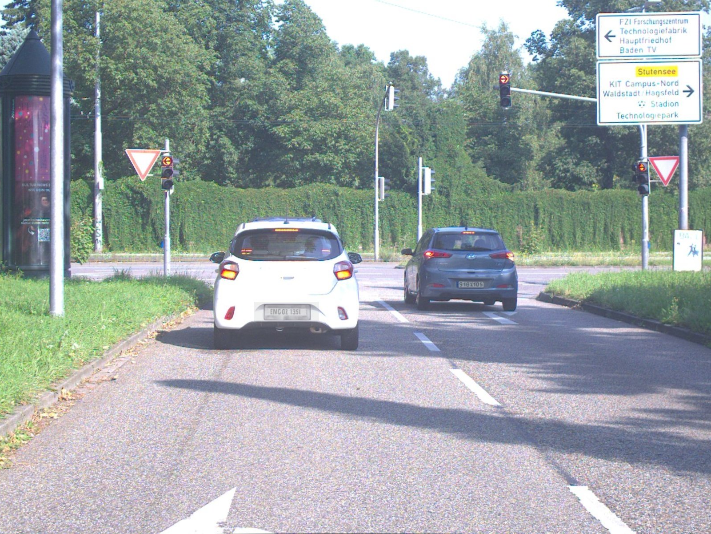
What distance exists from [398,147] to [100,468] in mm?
61438

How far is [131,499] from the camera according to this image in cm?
825

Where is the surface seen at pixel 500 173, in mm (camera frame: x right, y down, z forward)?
(6935, -4437, 72891)

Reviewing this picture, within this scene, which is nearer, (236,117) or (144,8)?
(144,8)

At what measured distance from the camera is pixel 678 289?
24701 mm

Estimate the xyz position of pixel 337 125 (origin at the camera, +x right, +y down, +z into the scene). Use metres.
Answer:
(-0.86, -6.56, 71.31)

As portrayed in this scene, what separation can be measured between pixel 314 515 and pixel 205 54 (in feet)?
203

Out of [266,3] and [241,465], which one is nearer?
[241,465]

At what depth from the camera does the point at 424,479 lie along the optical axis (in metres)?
9.02

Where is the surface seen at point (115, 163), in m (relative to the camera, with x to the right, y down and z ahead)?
(-10.66, -4.59, 67.62)

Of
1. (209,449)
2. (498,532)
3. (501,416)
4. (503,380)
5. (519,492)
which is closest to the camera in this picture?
(498,532)

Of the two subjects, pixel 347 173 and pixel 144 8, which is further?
pixel 347 173

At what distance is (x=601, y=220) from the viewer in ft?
234

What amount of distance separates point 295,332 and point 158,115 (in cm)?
5259

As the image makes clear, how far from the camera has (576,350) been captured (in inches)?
710

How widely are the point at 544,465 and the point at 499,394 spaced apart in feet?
11.6

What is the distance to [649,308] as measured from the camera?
23.9m

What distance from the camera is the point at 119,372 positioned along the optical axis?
1500 centimetres

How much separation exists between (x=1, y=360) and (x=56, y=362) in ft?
1.84

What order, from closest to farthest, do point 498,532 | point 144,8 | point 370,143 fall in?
point 498,532 → point 144,8 → point 370,143

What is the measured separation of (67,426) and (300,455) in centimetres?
233

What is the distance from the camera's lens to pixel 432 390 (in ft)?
44.8

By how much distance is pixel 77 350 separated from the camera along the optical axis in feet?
47.1
